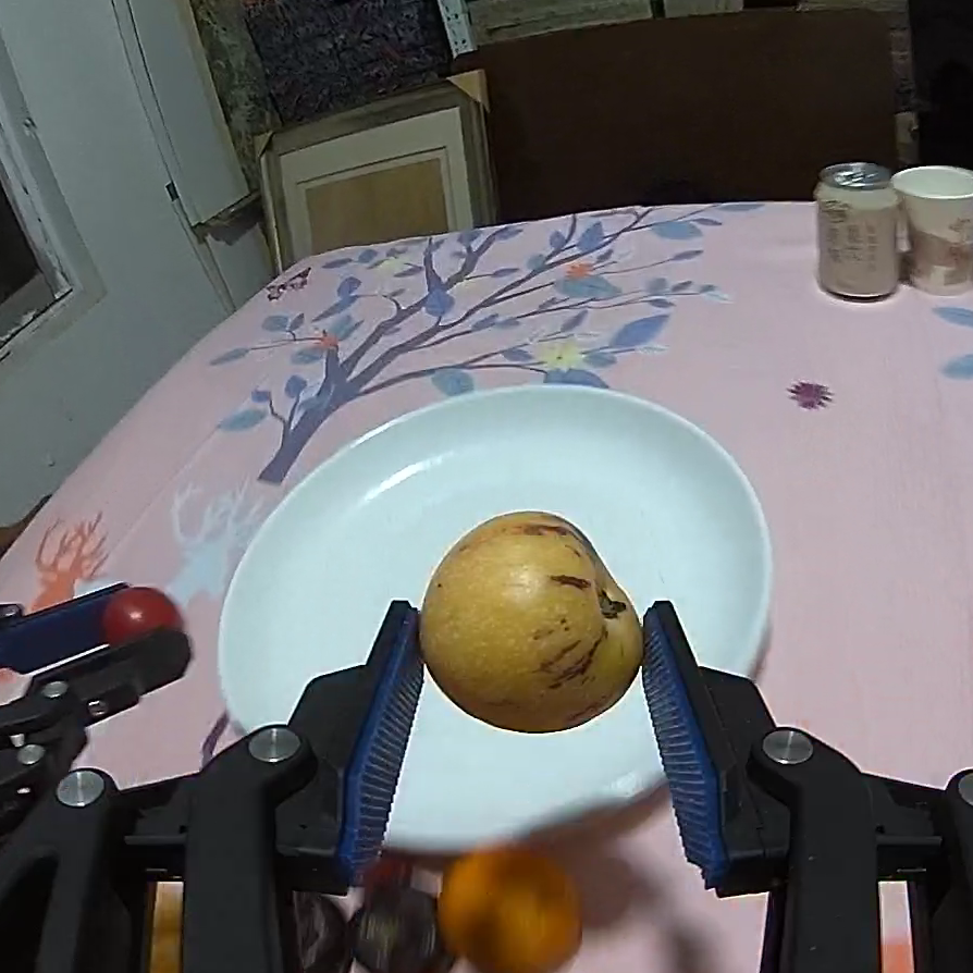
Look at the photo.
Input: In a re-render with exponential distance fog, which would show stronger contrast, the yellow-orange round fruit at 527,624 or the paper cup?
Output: the yellow-orange round fruit
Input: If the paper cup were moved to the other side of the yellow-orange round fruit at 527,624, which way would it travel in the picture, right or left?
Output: left
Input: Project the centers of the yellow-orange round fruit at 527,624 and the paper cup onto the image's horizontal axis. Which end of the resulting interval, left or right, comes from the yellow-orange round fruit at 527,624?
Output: left
